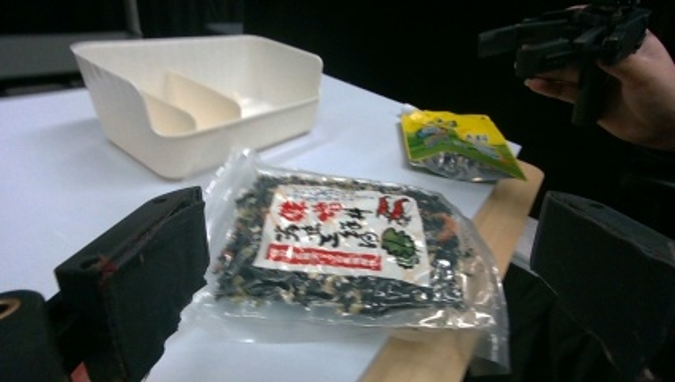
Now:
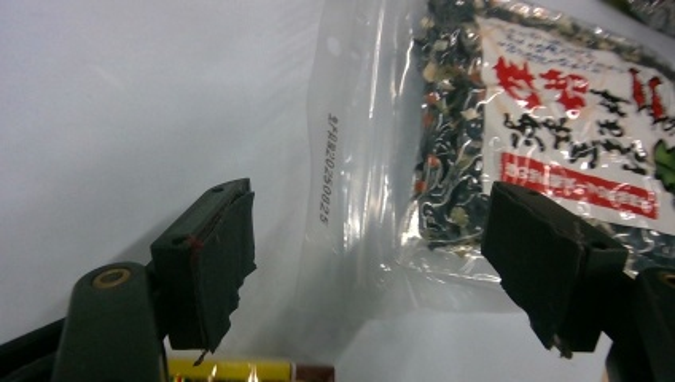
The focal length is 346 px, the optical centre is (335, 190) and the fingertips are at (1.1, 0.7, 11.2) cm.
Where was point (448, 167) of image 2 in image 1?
[236, 256]
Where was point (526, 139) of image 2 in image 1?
[286, 236]
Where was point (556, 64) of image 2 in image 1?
[324, 199]
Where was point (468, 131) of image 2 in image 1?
[252, 236]
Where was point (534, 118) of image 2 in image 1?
[296, 225]
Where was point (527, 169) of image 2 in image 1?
[285, 251]
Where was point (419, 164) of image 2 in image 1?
[220, 257]
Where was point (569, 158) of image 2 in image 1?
[318, 243]
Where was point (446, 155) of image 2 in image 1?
[237, 250]
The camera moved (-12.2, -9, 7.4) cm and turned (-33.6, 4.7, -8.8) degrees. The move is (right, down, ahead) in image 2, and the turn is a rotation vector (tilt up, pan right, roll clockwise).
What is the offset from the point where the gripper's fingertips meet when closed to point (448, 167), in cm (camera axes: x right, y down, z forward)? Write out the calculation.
Match in image 1: (236, 256)
Lens distortion: small
Corrected for the turn = (236, 256) rotated by (33.6, -4.7, 8.8) degrees = (201, 23)
Parallax in x = 201 - 448 = -247 px
Pixels from centre = 201 - 335 = -134 px
Depth = (focal length * move right - pixels from centre * move ahead) / parallax = (346 * (-12.2) - (-134) * 7.4) / (-247) = (-4221.2 - (-991.6)) / (-247) = -3229.6 / (-247) = 13.1 cm
Right of the camera = (x - centre x) * depth / focal length = (448 - 335) * 13.1 / 346 = 4.3 cm
Down from the camera = (y - centre y) * depth / focal length = (167 - 190) * 13.1 / 346 = -0.9 cm
Offset = (right, down, depth) - fingertips = (4.3, -0.9, 13.1) - (1.1, 0.7, 11.2) = (3.2, -1.6, 1.9) cm
If I closed now, would that point be between the fingertips? no
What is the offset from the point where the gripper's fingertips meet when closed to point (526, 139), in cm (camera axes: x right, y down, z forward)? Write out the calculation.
Match in image 1: (286, 236)
Lens distortion: small
Corrected for the turn = (286, 236) rotated by (33.6, -4.7, 8.8) degrees = (259, 8)
Parallax in x = 259 - 526 = -267 px
Pixels from centre = 259 - 335 = -76 px
Depth = (focal length * move right - pixels from centre * move ahead) / parallax = (346 * (-12.2) - (-76) * 7.4) / (-267) = (-4221.2 - (-562.4)) / (-267) = -3658.8 / (-267) = 13.7 cm
Right of the camera = (x - centre x) * depth / focal length = (526 - 335) * 13.7 / 346 = 7.6 cm
Down from the camera = (y - centre y) * depth / focal length = (139 - 190) * 13.7 / 346 = -2.0 cm
Offset = (right, down, depth) - fingertips = (7.6, -2.0, 13.7) - (1.1, 0.7, 11.2) = (6.5, -2.7, 2.5) cm
If I closed now, would that point be between the fingertips? no
